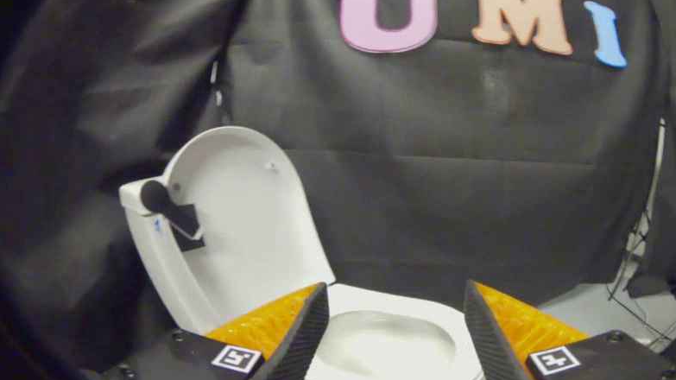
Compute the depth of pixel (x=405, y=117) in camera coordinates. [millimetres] 717
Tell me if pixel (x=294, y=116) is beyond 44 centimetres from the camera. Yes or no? yes
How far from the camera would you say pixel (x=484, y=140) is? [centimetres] 68.3
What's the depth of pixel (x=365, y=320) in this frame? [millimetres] 540
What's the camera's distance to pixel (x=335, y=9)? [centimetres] 67.9
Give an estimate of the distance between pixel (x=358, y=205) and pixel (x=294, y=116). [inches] 13.9
